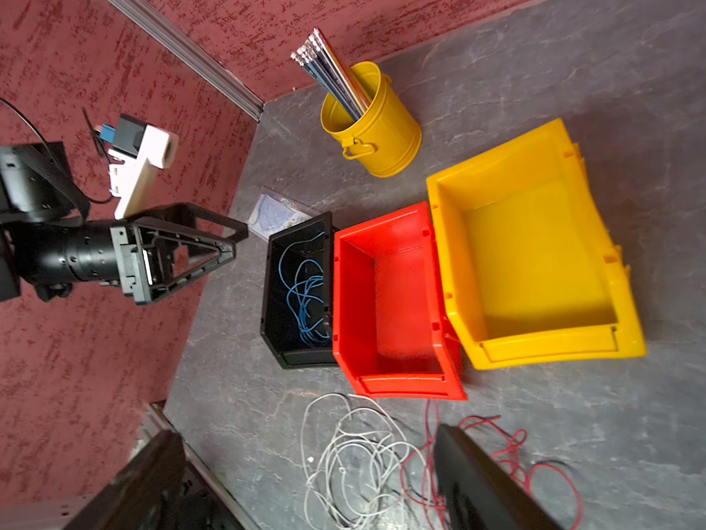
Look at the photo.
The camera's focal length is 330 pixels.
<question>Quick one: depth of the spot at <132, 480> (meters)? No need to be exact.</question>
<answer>About 0.07m</answer>
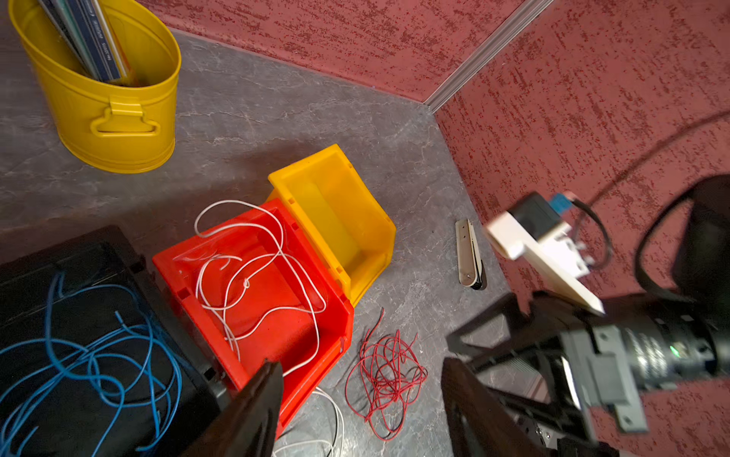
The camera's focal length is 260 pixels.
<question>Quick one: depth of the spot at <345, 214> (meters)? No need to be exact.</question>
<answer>About 0.40m</answer>
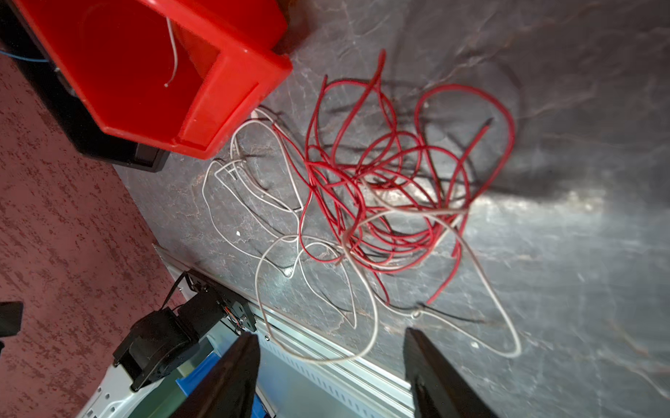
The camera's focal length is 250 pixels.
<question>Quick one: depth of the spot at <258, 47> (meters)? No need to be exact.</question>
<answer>About 0.11m</answer>
